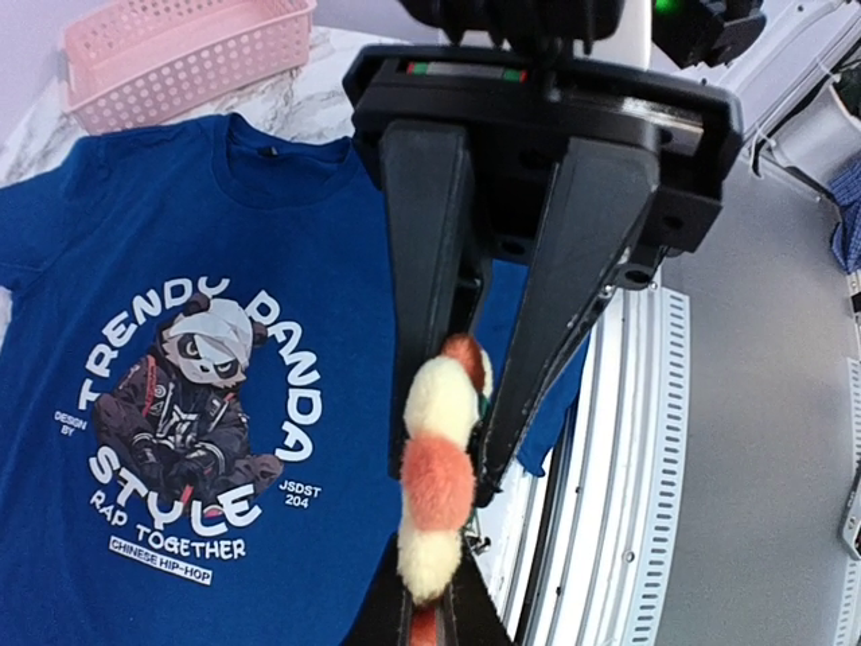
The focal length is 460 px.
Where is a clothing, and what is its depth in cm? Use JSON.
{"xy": [198, 494], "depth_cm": 31.0}
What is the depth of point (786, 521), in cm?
37.6
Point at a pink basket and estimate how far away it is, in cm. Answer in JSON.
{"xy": [148, 59], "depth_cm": 46.4}
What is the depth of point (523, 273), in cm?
40.7
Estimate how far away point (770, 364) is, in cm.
44.3
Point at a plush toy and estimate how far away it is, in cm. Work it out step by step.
Position in the image: (450, 393)
Opposite edges: (402, 484), (473, 495)
Span in pixels = sqrt((473 - 402)^2 + (495 - 484)^2) = 72 px
Physical span: about 1.2 cm
Distance from the camera = focal length * physical span / span in pixels = 460 * 1.2 / 72 = 7.7 cm
